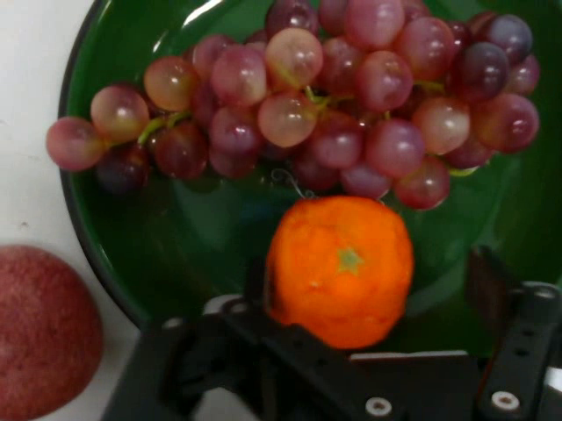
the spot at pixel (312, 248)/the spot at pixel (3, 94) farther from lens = the spot at pixel (3, 94)
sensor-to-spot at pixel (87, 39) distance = 212 mm
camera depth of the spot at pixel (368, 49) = 184 mm
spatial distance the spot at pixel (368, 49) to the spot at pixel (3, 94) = 170 mm
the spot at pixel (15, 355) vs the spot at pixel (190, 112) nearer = the spot at pixel (15, 355)
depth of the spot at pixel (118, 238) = 213 mm
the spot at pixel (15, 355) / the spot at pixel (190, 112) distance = 107 mm
